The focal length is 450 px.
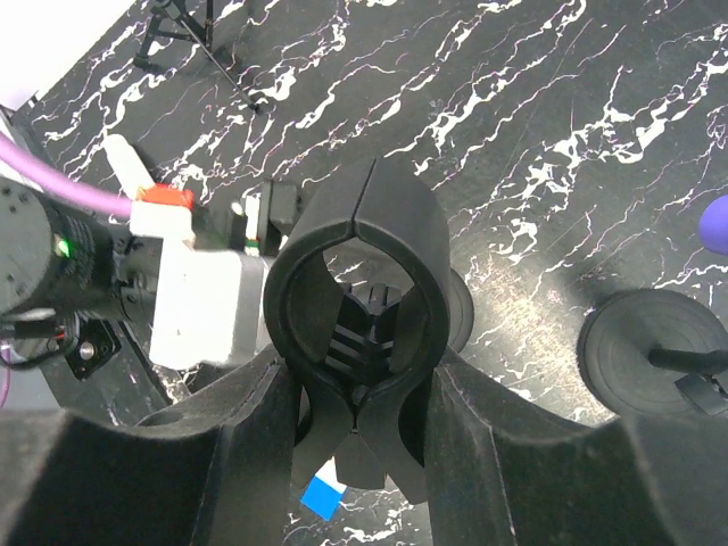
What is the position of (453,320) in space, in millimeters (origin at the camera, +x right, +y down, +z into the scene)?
(84, 41, 425)

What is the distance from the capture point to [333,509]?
0.409m

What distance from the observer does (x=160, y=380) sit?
512mm

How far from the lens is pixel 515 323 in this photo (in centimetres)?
41.1

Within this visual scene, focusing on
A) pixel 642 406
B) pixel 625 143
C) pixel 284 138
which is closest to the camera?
pixel 642 406

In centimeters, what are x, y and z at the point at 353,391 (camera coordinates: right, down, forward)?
(-0.3, 3.2, 12.4)

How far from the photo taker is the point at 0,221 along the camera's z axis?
0.568 feet

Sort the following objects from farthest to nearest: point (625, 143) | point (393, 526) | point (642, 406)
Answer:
point (393, 526)
point (625, 143)
point (642, 406)

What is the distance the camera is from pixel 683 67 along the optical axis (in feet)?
1.287

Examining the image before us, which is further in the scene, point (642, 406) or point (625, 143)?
point (625, 143)

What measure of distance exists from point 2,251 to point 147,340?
0.375m

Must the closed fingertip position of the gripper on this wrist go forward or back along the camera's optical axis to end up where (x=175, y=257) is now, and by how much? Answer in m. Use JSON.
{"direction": "forward", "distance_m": 0.020}

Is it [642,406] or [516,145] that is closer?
[642,406]

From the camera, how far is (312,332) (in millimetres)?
123

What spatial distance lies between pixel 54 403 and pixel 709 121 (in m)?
0.758

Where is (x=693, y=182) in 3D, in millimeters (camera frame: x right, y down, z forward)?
(286, -83, 383)

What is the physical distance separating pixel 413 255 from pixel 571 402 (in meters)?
0.364

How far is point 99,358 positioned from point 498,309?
45.8 cm

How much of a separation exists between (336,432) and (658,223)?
1.261ft

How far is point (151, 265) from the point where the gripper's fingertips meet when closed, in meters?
0.143

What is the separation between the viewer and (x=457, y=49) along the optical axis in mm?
446

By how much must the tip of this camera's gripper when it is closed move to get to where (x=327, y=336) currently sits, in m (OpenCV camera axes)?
(-0.009, -0.003, -0.020)

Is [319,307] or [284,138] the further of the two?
[284,138]

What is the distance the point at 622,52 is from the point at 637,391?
0.305 meters

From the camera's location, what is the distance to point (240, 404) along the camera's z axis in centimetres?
8.3

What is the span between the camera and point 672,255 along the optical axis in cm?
38.3

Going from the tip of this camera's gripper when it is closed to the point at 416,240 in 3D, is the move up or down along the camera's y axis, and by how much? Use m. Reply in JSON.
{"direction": "up", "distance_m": 0.028}
